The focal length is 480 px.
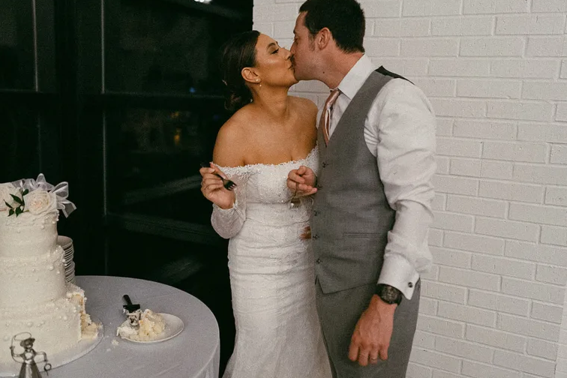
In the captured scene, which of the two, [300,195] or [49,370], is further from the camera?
[300,195]

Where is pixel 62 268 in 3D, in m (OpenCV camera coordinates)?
(-0.67, 0.24, 1.45)

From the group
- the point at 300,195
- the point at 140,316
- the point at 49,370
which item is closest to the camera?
the point at 49,370

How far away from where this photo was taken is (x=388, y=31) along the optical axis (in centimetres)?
207

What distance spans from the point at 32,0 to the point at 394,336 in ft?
8.90

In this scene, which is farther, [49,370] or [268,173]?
[268,173]

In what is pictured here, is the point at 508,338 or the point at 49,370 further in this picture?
the point at 508,338

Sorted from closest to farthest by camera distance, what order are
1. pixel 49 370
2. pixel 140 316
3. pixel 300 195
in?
pixel 49 370 → pixel 140 316 → pixel 300 195

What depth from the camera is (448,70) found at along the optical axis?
6.53 feet

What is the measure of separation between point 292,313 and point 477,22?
1.41m

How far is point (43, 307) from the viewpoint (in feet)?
4.53

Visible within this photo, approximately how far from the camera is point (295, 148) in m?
2.06

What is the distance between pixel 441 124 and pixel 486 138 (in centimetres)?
19

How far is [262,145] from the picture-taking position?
2020 mm

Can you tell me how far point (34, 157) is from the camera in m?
2.92

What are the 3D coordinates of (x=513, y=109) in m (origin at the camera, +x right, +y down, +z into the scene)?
(0.91, -0.31, 1.91)

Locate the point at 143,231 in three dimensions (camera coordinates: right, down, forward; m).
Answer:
(-0.91, 0.27, 3.12)

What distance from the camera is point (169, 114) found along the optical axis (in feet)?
9.62

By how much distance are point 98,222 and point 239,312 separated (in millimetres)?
1598

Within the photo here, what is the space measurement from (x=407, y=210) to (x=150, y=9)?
7.18 ft

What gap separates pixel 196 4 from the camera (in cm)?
269

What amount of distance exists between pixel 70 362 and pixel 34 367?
15 cm

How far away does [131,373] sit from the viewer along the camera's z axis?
4.40 feet
